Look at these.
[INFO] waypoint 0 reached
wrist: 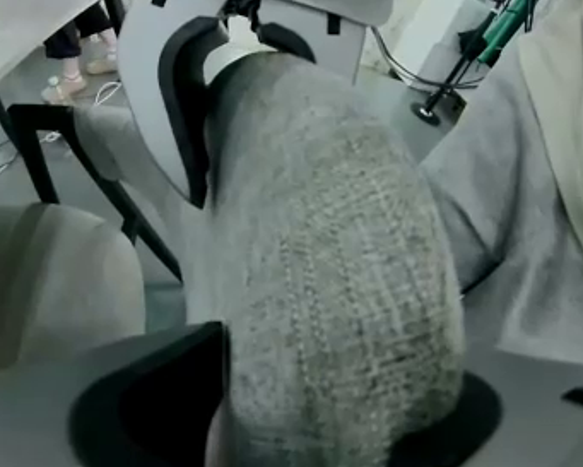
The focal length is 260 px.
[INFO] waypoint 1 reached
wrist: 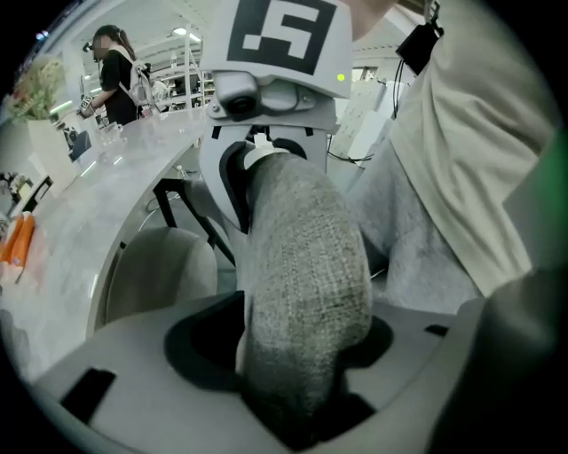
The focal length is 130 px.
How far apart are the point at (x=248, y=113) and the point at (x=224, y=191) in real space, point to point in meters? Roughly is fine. roughly 0.1 meters
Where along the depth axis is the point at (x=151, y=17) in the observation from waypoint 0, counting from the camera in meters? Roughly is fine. roughly 0.1 meters
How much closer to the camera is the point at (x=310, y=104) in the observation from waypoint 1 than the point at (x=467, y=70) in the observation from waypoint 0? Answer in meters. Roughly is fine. 1.6 meters
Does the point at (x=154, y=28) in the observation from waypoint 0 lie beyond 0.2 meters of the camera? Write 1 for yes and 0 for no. 0
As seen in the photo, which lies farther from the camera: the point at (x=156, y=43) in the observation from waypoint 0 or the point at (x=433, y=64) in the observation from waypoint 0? the point at (x=433, y=64) in the observation from waypoint 0
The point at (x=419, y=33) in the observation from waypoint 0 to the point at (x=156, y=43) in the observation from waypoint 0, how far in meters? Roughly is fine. roughly 2.7 meters
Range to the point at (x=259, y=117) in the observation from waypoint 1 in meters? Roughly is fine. roughly 0.1 meters
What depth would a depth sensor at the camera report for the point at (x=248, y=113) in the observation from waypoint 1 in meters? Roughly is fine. roughly 0.1 meters
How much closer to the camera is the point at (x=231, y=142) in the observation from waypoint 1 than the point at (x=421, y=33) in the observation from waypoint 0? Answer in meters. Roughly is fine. 1.7 meters
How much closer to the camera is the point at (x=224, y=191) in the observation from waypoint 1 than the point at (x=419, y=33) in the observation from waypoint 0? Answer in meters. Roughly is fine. 1.7 meters
